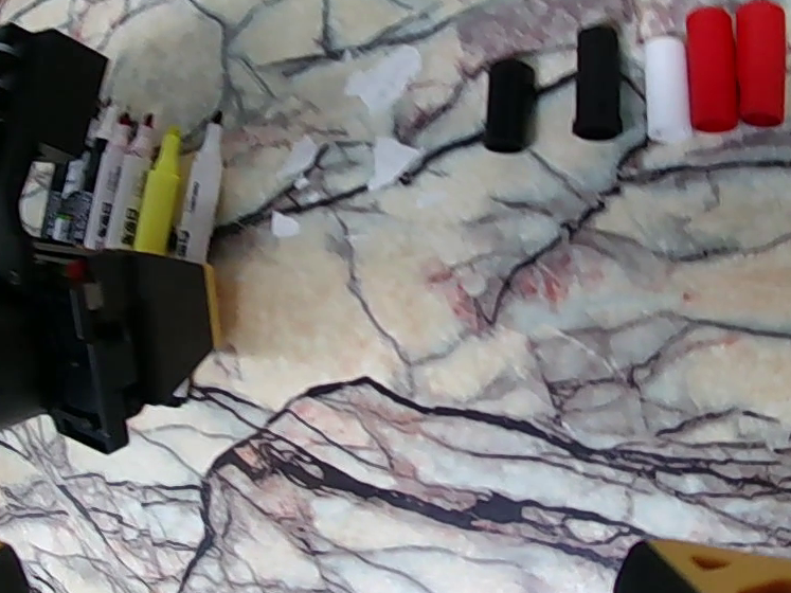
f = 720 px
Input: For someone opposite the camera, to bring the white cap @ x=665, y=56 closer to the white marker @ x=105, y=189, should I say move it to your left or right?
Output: Right.
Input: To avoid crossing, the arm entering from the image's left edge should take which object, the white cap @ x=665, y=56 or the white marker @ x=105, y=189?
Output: The white marker.
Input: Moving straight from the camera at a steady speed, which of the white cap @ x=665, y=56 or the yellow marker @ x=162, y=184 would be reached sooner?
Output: The white cap.
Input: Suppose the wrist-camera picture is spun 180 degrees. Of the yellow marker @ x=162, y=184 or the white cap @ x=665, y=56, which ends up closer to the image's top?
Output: The yellow marker.
